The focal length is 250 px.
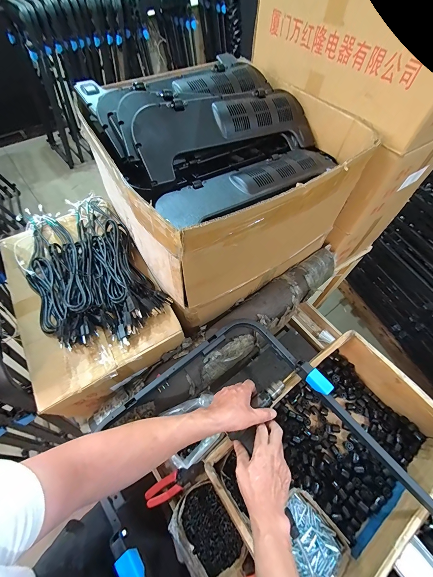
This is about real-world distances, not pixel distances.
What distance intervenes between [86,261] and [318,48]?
0.77 metres

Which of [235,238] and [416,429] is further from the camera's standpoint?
[416,429]

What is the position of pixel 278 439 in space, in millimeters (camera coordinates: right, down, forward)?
(126, 307, 498)

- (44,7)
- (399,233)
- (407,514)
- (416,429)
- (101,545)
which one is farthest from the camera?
(44,7)

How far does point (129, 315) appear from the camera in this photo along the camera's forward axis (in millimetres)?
578

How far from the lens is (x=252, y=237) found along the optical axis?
0.49 metres

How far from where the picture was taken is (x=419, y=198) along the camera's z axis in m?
1.10

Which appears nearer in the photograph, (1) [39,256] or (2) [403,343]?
(1) [39,256]

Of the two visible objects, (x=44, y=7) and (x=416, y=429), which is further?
(x=44, y=7)

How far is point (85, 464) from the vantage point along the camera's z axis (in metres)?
0.35

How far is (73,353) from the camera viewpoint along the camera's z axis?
572mm

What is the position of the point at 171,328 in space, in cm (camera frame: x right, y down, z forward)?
(-11.1, 9.8, 59.9)

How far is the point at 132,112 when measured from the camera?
0.51 meters

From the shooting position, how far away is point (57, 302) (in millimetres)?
626

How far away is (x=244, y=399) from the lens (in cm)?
52.3

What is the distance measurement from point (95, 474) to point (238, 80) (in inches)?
34.93

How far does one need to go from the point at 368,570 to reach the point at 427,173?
993 millimetres

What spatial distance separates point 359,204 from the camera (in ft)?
2.25

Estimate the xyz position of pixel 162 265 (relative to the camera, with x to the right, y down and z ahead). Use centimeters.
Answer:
(-11.8, -5.1, 54.1)

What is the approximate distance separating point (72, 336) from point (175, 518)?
1.624ft

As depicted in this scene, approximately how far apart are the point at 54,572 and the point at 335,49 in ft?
3.60

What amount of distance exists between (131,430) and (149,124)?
582 mm

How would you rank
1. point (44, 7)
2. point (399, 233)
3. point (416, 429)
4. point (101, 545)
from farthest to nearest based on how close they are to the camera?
point (44, 7) → point (399, 233) → point (416, 429) → point (101, 545)
